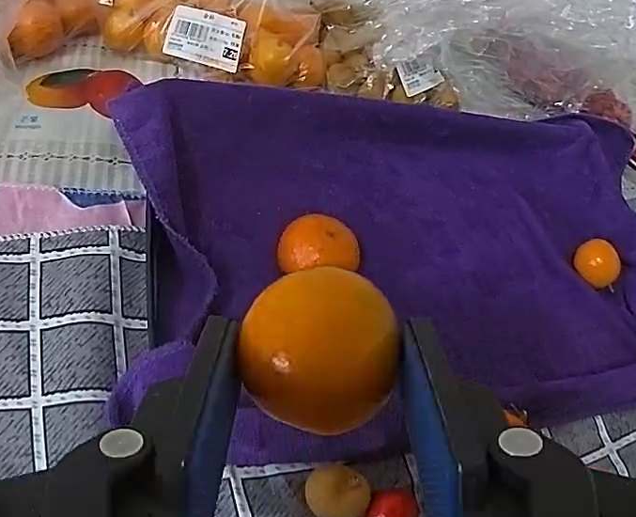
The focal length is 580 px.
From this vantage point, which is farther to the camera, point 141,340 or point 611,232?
point 611,232

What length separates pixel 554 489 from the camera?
2.74 inches

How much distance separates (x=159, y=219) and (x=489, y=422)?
21.0cm

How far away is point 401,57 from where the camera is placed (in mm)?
387

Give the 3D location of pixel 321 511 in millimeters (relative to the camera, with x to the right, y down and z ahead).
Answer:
(2, 106, 225)

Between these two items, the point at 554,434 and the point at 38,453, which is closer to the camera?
the point at 38,453

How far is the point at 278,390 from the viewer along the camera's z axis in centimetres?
10.9

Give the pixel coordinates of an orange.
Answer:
(318, 348)

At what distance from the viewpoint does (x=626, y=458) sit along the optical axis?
291 mm

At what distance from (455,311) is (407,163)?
4.54 inches

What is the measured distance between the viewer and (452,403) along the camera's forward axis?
0.09 metres

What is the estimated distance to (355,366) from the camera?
0.358 feet

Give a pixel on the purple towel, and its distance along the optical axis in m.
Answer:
(422,193), 0.371 m

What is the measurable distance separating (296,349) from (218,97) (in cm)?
25.3

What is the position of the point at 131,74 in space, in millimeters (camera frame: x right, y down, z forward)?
(-129, -124, 367)

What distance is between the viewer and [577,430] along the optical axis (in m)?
0.30

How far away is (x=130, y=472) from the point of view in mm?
75

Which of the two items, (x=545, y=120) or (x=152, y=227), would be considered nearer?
(x=152, y=227)

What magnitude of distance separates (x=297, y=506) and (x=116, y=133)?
0.24 m
